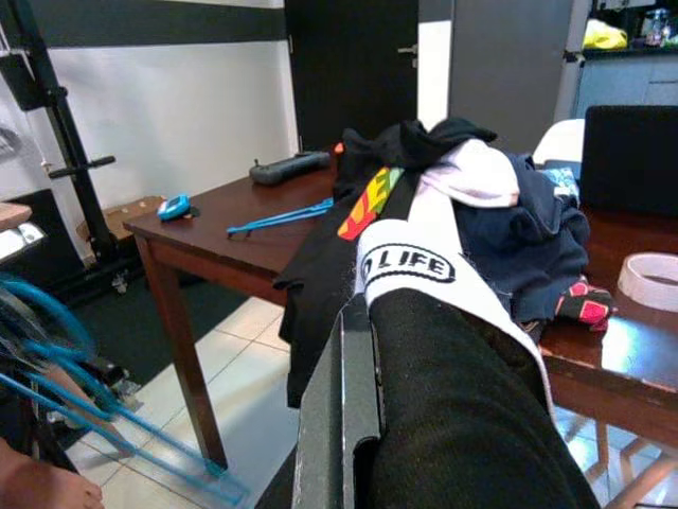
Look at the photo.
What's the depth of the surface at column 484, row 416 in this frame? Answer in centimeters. The surface at column 484, row 416 appears at a camera distance of 6.9cm.
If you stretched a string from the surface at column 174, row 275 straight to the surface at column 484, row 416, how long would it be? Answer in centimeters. In the real scene, the surface at column 174, row 275 and the surface at column 484, row 416 are separated by 85.7cm, point to point.
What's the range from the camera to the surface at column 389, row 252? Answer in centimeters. The surface at column 389, row 252 appears at a camera distance of 13.2cm.
